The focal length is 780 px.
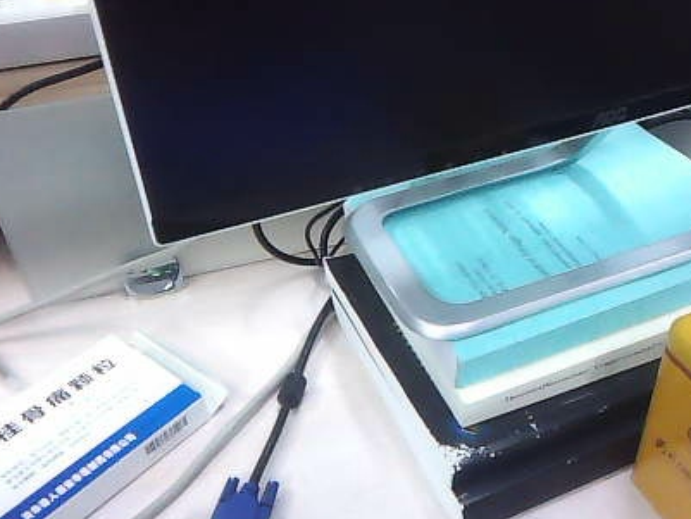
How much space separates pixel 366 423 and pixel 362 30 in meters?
0.268

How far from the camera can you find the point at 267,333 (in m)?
0.600

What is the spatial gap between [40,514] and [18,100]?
31.7cm

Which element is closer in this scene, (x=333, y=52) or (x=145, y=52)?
(x=145, y=52)

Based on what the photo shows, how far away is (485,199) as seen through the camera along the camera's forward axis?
0.544m

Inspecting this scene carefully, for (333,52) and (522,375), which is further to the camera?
(522,375)

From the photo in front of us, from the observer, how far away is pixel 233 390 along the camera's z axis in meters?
0.557

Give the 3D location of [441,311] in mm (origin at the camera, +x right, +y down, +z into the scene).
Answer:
(56, 30, 450)

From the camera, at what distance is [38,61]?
676 mm

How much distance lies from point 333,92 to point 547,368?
0.675 ft

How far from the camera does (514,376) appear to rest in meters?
0.450

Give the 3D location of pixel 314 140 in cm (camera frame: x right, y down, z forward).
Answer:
(-1.5, -5.9, 38.9)

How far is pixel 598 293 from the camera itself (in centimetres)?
46.4

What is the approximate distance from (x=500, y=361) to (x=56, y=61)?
1.508 feet

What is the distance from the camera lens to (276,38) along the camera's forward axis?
351 mm

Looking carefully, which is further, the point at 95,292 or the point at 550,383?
the point at 95,292

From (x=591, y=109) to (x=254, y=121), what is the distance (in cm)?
19.9

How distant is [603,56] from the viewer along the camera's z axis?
42.4cm

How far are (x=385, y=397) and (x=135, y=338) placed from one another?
188mm

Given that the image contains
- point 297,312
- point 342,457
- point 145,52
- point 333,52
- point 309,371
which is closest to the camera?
point 145,52

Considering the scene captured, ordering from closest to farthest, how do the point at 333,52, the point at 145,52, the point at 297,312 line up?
1. the point at 145,52
2. the point at 333,52
3. the point at 297,312

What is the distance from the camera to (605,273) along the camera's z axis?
468mm

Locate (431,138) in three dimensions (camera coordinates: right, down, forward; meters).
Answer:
(0.046, -0.064, 0.413)
